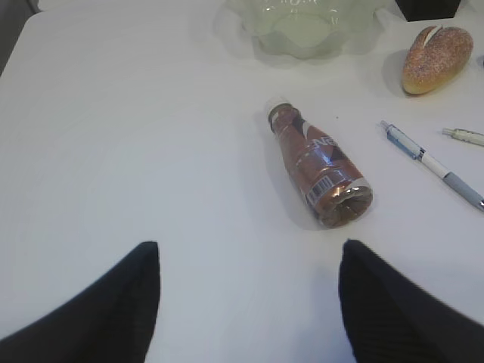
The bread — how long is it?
0.092 m
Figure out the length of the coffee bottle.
0.159 m
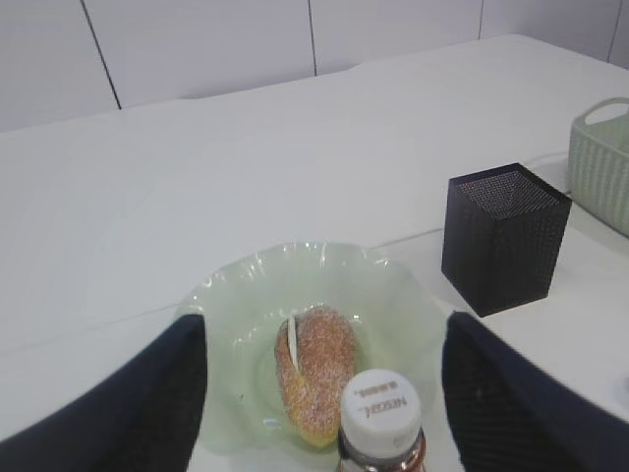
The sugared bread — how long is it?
0.097 m
